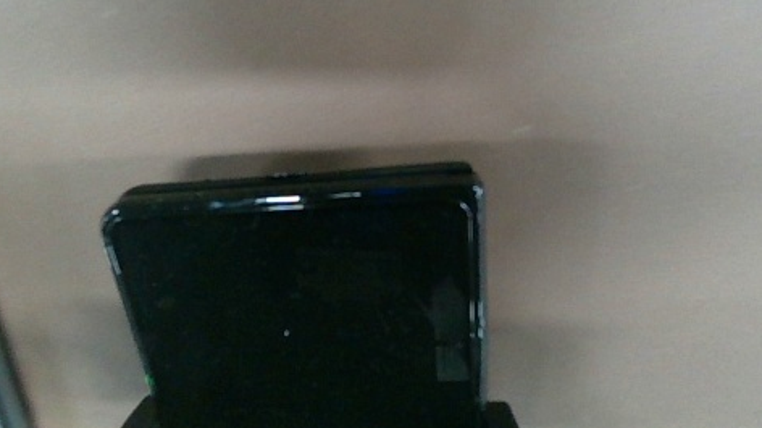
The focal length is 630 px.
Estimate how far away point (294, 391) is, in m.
0.13
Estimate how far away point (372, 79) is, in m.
0.13
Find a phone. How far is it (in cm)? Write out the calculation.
Position in the image: (307, 307)
Endpoints: (147, 376), (482, 371)
Span in pixels = sqrt((482 - 147)^2 + (376 - 371)^2) = 335 px
True span ≈ 7.0 cm
Distance = focal length * true span / span in pixels = 630 * 7.0 / 335 = 13.2 cm
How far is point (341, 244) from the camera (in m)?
0.12
